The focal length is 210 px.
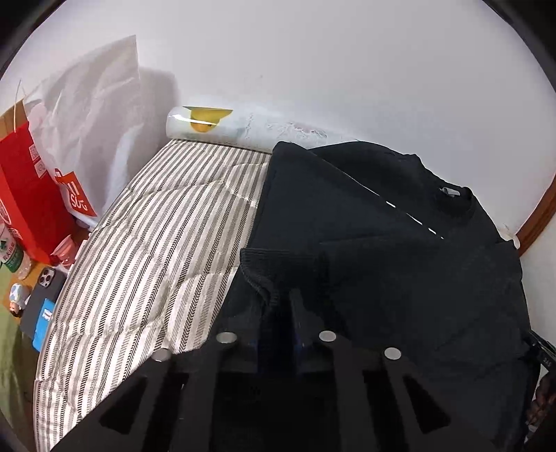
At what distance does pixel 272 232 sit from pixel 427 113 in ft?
1.00

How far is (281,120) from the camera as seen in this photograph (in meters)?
0.25

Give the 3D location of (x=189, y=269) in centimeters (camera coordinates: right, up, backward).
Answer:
(-6.0, -2.2, -14.2)

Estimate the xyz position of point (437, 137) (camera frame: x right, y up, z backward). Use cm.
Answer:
(26.6, 16.6, -24.4)

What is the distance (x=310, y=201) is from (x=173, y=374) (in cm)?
16.4

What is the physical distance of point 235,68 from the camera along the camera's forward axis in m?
0.22

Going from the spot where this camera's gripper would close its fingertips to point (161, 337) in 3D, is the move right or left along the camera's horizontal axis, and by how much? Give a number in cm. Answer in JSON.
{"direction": "left", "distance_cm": 7.0}

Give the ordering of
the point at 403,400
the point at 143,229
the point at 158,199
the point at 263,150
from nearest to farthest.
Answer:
the point at 403,400
the point at 143,229
the point at 158,199
the point at 263,150

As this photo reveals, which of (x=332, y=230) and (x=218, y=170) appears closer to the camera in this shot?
(x=332, y=230)

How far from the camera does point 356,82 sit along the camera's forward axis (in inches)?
8.50

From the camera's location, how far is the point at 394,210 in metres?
0.21

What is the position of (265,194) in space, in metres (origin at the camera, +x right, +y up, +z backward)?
(-0.009, 0.039, -0.188)

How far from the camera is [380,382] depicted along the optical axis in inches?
2.33

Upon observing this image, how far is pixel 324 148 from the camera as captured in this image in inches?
9.21

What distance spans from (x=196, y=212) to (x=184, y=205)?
1.5 cm

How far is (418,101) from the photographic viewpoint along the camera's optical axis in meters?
0.21

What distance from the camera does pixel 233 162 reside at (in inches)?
9.23

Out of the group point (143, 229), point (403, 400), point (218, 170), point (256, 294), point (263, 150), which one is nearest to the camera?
point (403, 400)

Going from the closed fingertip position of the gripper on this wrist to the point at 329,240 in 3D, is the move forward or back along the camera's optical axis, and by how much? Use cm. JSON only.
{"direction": "forward", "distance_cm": 2.9}

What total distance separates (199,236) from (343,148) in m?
0.19

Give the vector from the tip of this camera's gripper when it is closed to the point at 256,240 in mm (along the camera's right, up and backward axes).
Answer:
(-13, 33, -29)

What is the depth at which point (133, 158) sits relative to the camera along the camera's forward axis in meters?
0.24

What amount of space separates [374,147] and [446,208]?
161 mm

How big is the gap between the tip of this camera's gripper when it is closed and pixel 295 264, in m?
0.02

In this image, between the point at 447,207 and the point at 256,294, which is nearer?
the point at 256,294

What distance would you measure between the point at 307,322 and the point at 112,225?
0.18m
